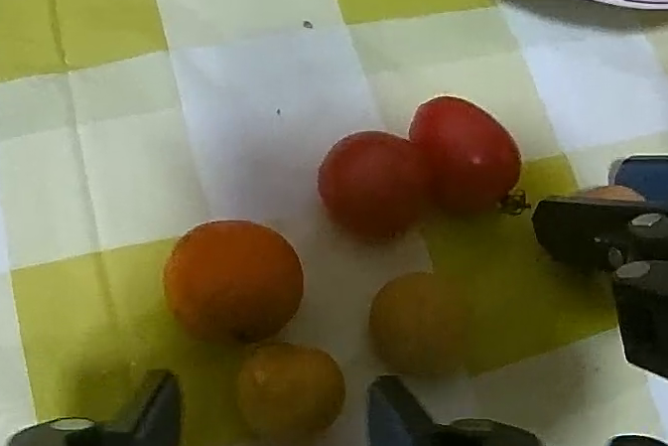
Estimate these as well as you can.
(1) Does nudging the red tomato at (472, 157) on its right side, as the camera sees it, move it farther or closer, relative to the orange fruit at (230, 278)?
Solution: closer
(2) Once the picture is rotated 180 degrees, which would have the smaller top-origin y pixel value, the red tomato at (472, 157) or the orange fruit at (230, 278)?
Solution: the orange fruit
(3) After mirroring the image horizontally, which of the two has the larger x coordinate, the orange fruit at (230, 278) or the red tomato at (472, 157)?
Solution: the orange fruit
